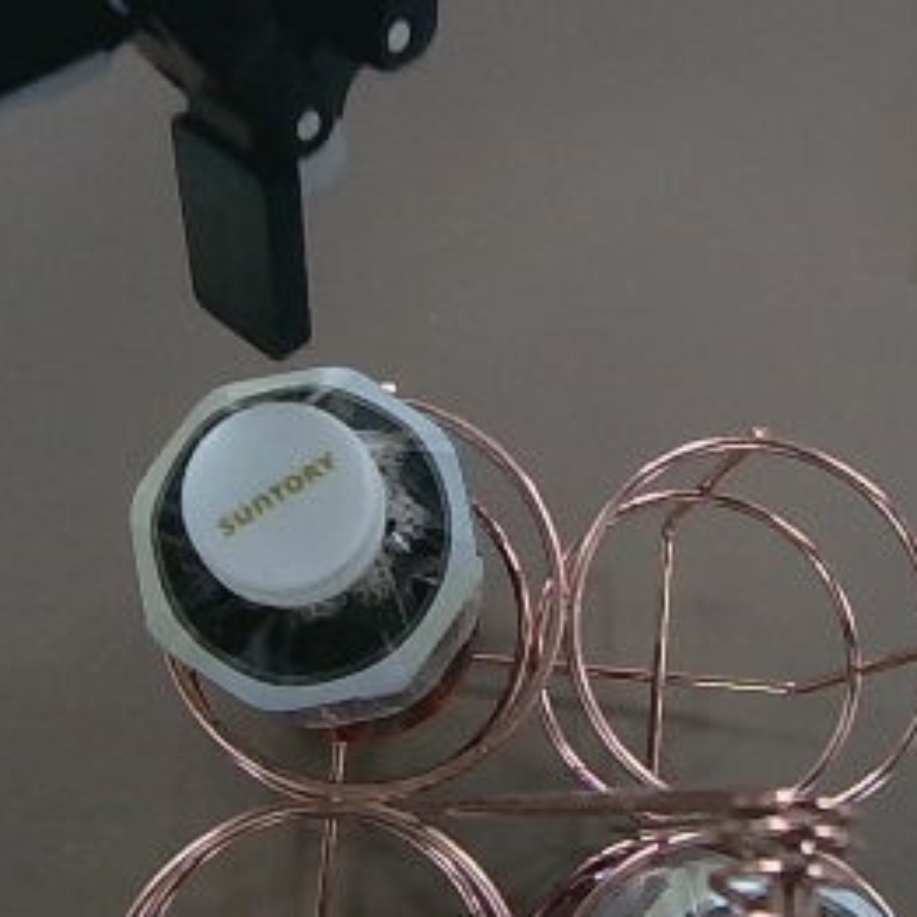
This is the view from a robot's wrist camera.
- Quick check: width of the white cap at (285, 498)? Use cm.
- Approximately 3.3 centimetres
